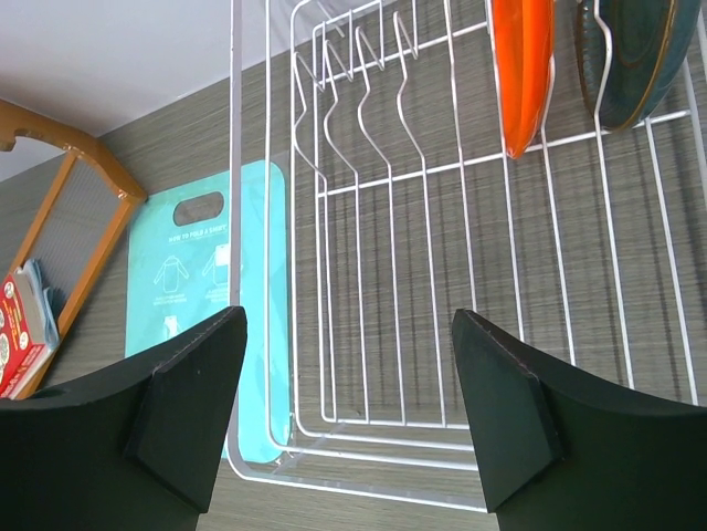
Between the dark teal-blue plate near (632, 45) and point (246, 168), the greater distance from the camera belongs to point (246, 168).
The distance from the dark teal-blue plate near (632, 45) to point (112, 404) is 28.3 cm.
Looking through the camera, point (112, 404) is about 6.9 cm away.
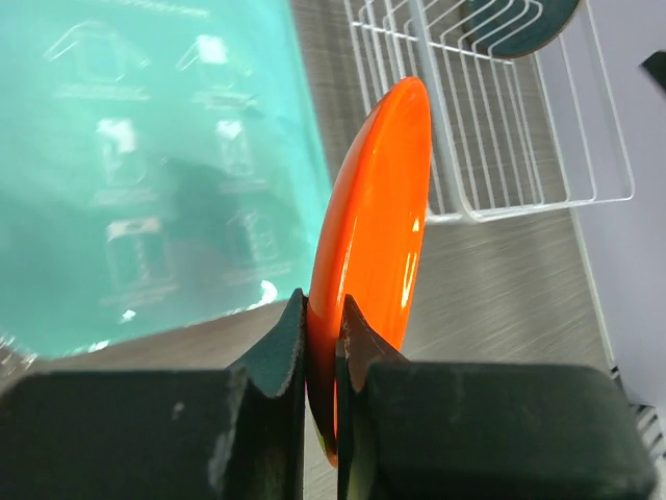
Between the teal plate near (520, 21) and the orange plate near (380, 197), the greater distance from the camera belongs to the teal plate.
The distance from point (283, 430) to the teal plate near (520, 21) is 57.3 cm.
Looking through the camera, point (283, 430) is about 6.4 cm away.
